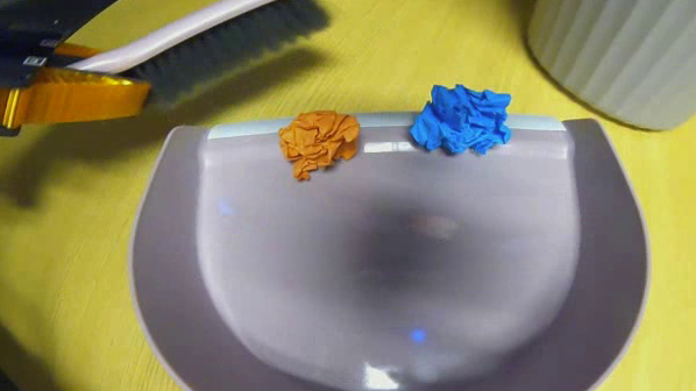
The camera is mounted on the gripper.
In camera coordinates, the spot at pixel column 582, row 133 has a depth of 15.8 cm.
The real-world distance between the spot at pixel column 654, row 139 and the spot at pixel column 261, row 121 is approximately 28.2 cm.
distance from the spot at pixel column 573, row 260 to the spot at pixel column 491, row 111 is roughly 8.5 cm
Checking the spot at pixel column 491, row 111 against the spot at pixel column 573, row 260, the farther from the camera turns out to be the spot at pixel column 491, row 111.
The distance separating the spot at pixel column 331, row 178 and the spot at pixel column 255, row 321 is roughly 7.9 cm.
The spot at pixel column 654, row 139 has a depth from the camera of 21.9 cm.
